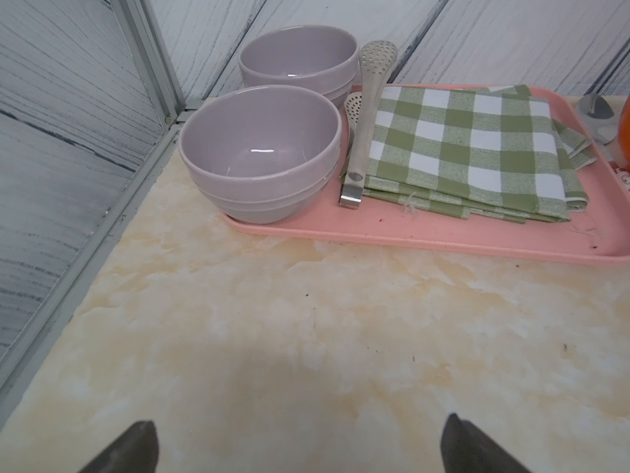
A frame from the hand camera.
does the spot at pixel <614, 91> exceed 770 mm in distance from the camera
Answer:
Nope
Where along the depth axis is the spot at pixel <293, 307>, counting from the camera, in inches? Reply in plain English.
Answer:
From the lens, the spot at pixel <293, 307> is about 7.9 in away.
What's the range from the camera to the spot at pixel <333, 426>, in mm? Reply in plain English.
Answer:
From where the picture was taken, the spot at pixel <333, 426> is about 157 mm away.
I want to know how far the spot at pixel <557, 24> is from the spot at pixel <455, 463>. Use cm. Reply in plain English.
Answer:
Straight-line distance, the spot at pixel <557, 24> to the spot at pixel <455, 463>: 41.2 cm.
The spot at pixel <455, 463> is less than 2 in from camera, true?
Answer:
Nope
